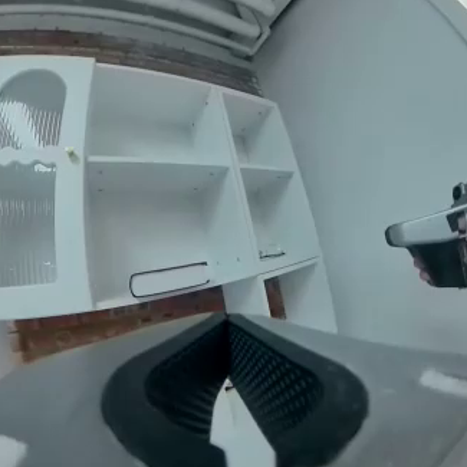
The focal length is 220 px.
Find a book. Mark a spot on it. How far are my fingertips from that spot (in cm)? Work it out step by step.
Where the fingertips would meet: pixel (239, 304), depth ≈ 11.0 cm
Book: pixel (168, 279), depth ≈ 40.5 cm
Ahead = object depth - fingertip depth = 40.5 - 11.0 = 29.5 cm
Right of the fingertips ≈ -11.6 cm
Down from the fingertips ≈ 9.3 cm
Straight-line distance = sqrt(ahead^2 + right^2 + down^2) = sqrt(29.5^2 + (-11.6)^2 + 9.3^2) = 33.0 cm
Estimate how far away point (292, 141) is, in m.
1.159
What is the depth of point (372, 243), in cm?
80.5
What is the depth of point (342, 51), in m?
0.847
